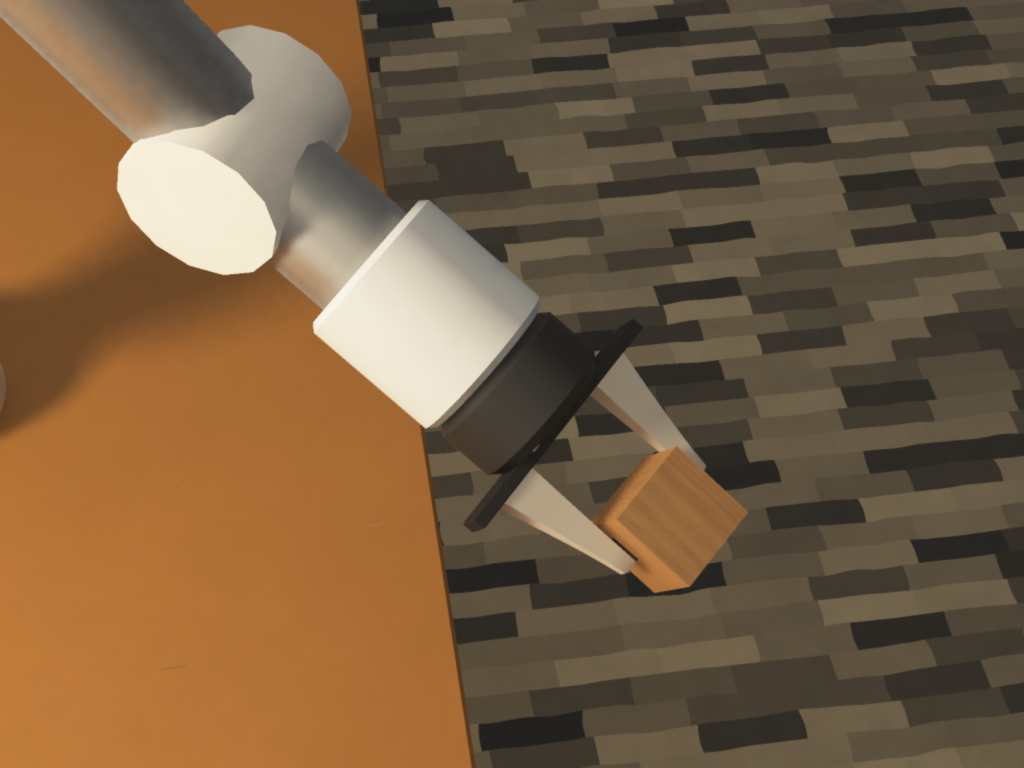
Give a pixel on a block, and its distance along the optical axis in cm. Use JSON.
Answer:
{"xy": [670, 519], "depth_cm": 73.8}

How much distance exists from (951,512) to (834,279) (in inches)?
13.30

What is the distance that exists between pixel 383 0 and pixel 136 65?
1.731 m

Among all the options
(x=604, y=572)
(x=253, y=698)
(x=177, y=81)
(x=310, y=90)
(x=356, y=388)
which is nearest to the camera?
(x=177, y=81)

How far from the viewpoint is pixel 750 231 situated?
6.858ft

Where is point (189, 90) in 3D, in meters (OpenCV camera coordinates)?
(-0.124, -0.113, 0.685)

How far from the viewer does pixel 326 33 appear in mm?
1105

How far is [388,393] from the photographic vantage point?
737 mm

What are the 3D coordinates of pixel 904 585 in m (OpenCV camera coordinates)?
(0.390, 0.200, 1.774)

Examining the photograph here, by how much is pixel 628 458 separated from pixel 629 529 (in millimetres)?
1142

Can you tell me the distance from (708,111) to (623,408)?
152.2 centimetres

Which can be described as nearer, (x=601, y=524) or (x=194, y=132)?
(x=194, y=132)

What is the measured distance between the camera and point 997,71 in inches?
89.88

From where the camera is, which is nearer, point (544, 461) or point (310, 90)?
point (310, 90)

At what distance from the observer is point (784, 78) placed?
7.441 ft

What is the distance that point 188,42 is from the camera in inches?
26.84

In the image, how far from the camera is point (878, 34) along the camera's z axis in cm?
232.7

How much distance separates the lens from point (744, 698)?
168.9cm
